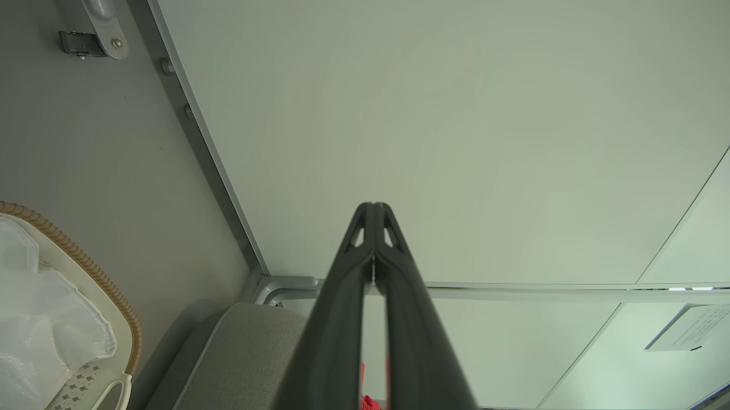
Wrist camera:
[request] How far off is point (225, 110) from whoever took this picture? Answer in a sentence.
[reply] From the lens, point (225, 110) is about 0.593 metres away.
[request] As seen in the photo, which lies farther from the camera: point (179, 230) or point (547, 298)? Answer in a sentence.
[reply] Of point (179, 230) and point (547, 298), the one farther from the camera is point (547, 298).
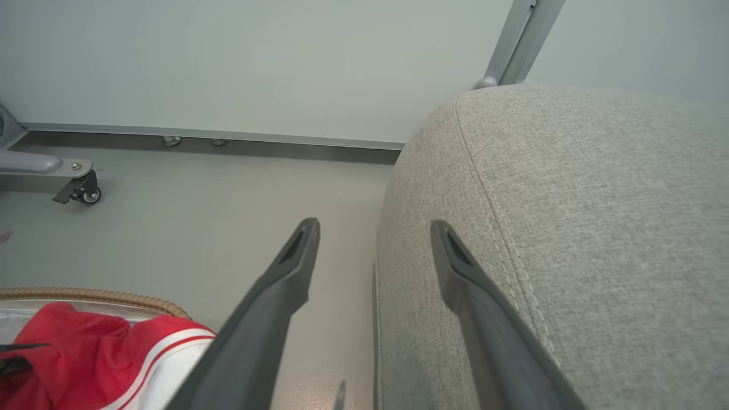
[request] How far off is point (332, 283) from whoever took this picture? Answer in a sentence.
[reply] From the lens, point (332, 283) is about 0.465 metres away.
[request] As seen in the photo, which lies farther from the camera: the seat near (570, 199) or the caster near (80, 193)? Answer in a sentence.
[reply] Of the seat near (570, 199) and the caster near (80, 193), the one farther from the camera is the caster.
